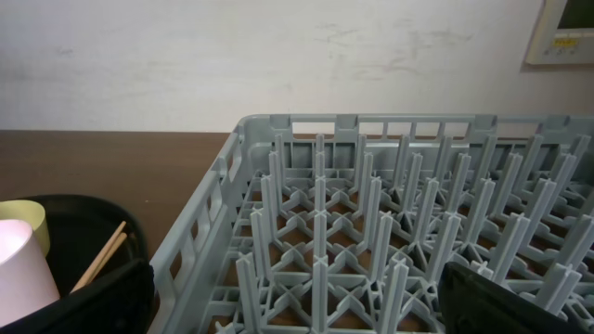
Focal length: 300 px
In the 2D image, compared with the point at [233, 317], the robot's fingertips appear higher.
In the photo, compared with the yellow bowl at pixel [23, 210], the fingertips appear lower.
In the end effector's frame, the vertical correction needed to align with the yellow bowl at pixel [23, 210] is 0.114 m down.
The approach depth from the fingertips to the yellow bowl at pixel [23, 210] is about 0.211 m.
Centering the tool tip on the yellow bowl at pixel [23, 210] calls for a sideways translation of 0.307 m left.
